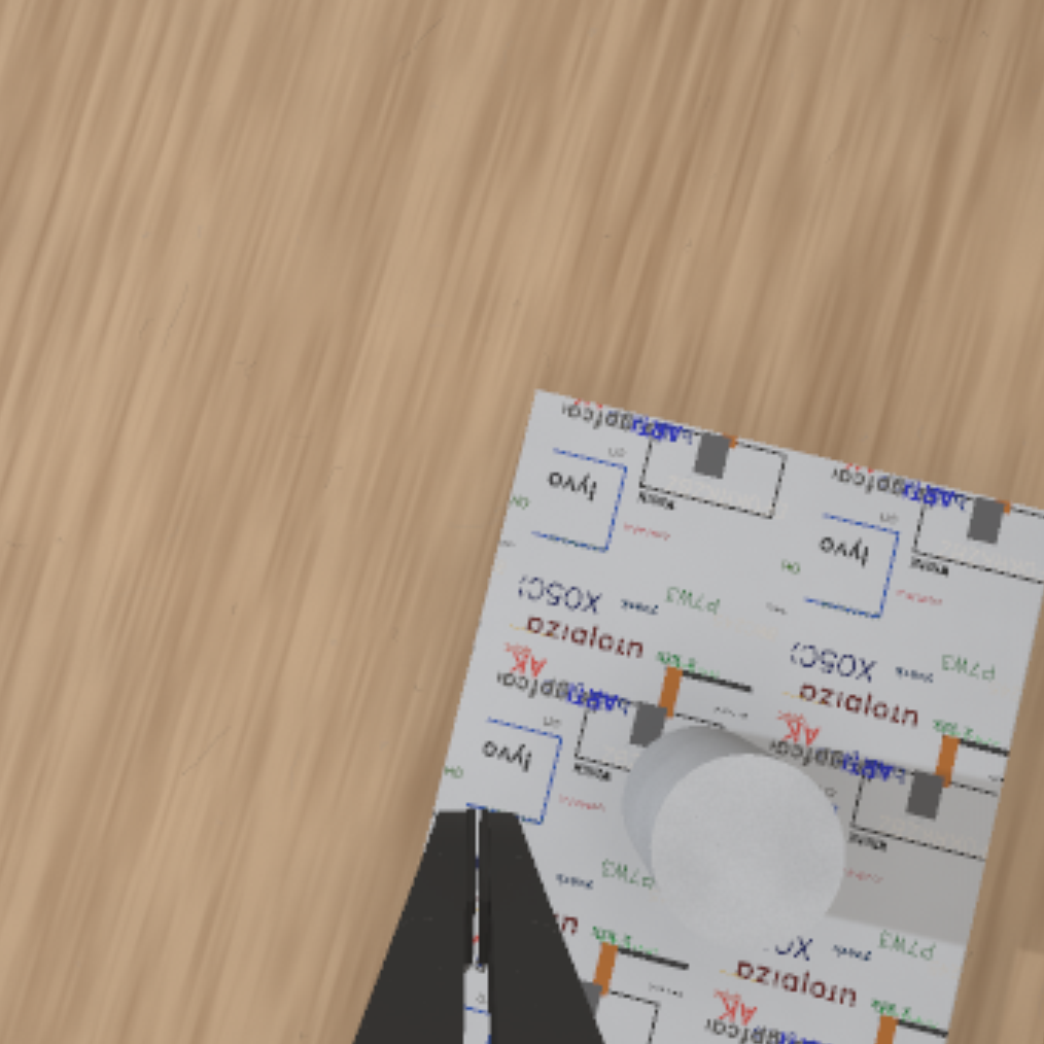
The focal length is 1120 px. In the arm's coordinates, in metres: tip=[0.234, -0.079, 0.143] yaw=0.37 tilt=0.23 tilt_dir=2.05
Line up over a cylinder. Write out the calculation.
Cylinder: pixel (733, 838)
Where the gripper would land: (485, 708)
Offset right in the image ≈ 0.058 m
Offset up in the image ≈ -0.021 m
Image right, in the arm's axes = (cos(yaw), sin(yaw)) = (cos(0.37), sin(0.37)) = (0.932, 0.362)
Image up, in the arm's axes = (-sin(yaw), cos(yaw)) = (-0.362, 0.932)
Move = offset right × image right + offset up × image up = 0.058 × (0.932, 0.362) + (-0.021) × (-0.362, 0.932) = (0.062, 0.001) m
Goal = tip + move = (0.234, -0.079) + (0.062, 0.001) = (0.296, -0.078) m
Distance to move = √(0.062² + 0.001²) = 0.062 m
Lined up before the move (within 0.02 m)? 0.062 ≥ 0.02, so no
